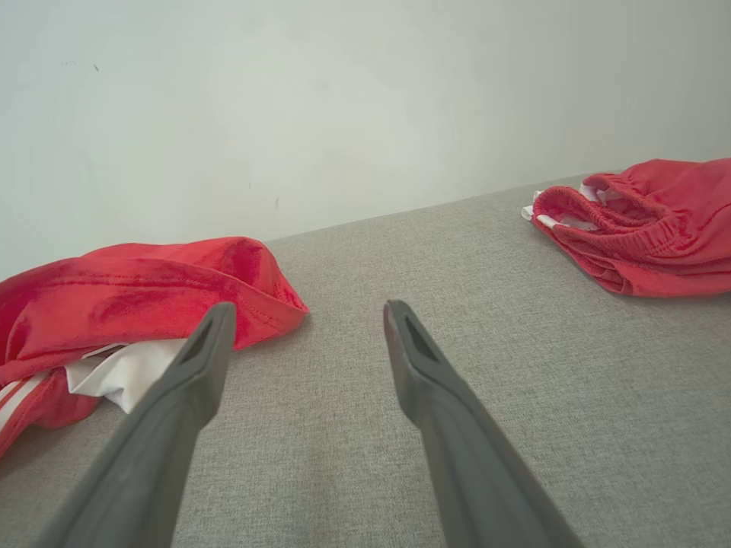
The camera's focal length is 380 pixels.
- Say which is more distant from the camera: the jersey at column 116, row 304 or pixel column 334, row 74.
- That's pixel column 334, row 74.
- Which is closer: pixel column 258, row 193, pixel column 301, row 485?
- Closer: pixel column 301, row 485
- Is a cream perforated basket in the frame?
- nope
